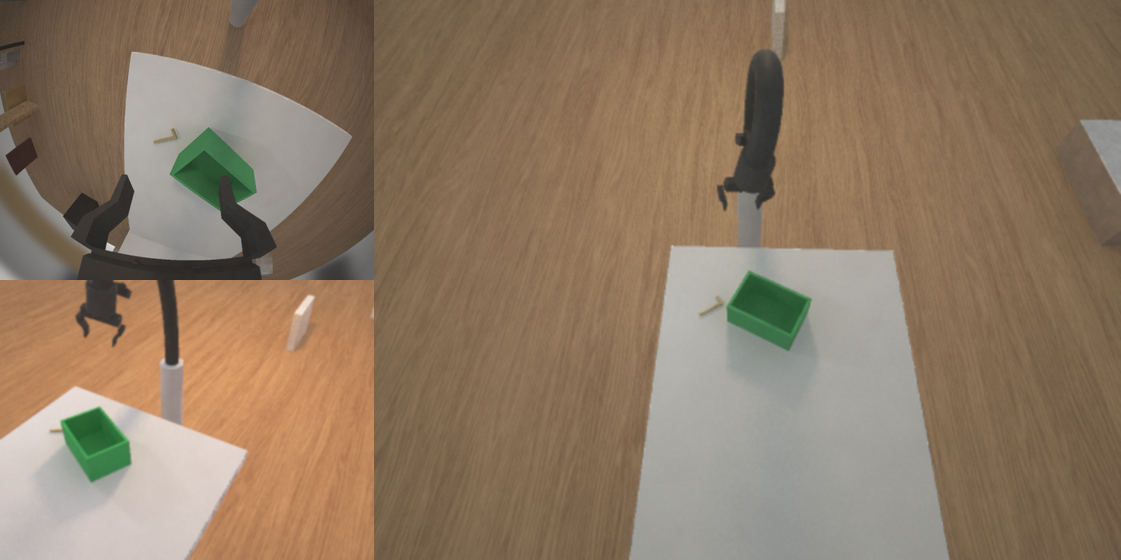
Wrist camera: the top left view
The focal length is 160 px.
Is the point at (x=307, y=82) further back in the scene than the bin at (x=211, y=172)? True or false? true
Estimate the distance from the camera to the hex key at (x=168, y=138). about 16.3 inches
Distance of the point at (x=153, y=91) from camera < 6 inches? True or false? false
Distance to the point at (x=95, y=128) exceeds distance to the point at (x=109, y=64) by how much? about 13.5 inches
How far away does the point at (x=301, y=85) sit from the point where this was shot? about 31.8 inches
